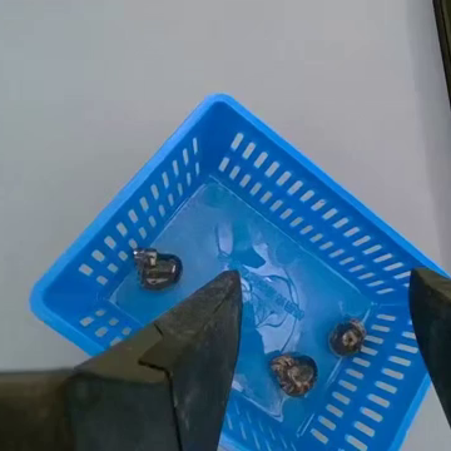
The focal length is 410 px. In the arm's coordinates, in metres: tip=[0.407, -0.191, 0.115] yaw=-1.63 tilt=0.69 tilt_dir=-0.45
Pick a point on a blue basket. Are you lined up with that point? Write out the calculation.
Blue basket: pixel (229, 202)
Where the gripper would land if lowered vertically: (237, 317)
Gap right in the picture ≈ -0.008 m
Gap up in the picture ≈ 0.062 m
Picture right, in the arm's axes = (cos(yaw), sin(yaw)) = (cos(-1.63), sin(-1.63)) = (-0.059, -0.998)
Picture up, in the arm's axes = (-sin(yaw), cos(yaw)) = (0.998, -0.059)
Move = gap right × picture right + gap up × picture up = -0.008 × (-0.059, -0.998) + 0.062 × (0.998, -0.059) = (0.062, 0.004) m
Goal = tip + move = (0.407, -0.191) + (0.062, 0.004) = (0.469, -0.187) m
Length of the move = √(0.062² + 0.004²) = 0.062 m
Lined up (within 0.02 m)? 0.062 ≥ 0.02, so no
